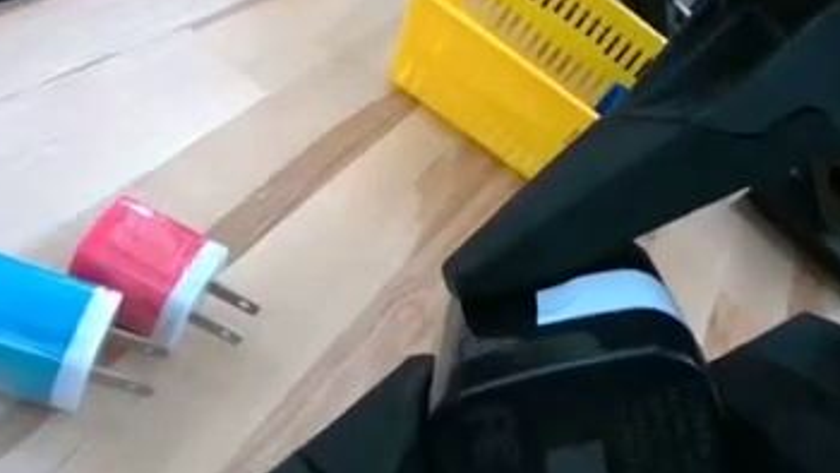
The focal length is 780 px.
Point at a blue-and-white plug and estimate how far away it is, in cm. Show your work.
Pixel: (27, 327)
Edge pixels: (32, 402), (72, 279)
Apparent size = sqrt((72 - 32)^2 + (402 - 279)^2) = 129 px
Actual size: about 3.3 cm
Distance = focal length * actual size / apparent size = 780 * 3.3 / 129 = 20.0 cm
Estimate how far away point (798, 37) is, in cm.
9.7
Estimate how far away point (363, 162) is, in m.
0.329
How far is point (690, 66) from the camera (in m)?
0.118
